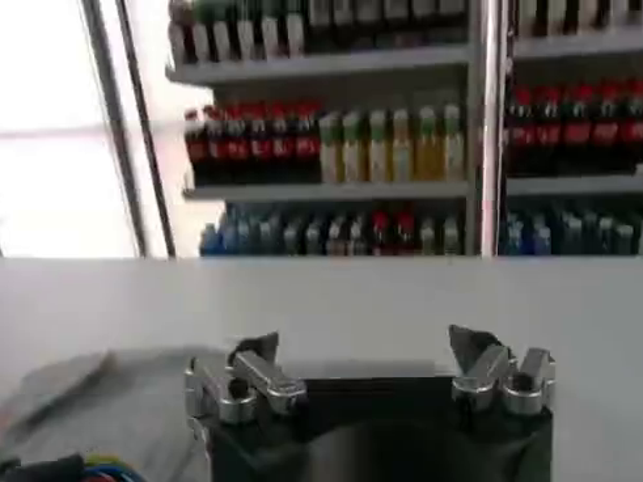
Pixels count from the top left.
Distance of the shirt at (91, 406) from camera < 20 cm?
No
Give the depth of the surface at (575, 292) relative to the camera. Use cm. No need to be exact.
41 cm
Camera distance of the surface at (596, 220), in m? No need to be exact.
1.18 m
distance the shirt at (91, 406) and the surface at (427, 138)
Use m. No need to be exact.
1.08 m
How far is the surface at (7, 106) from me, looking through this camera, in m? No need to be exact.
2.25 m
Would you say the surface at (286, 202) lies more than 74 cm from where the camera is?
Yes
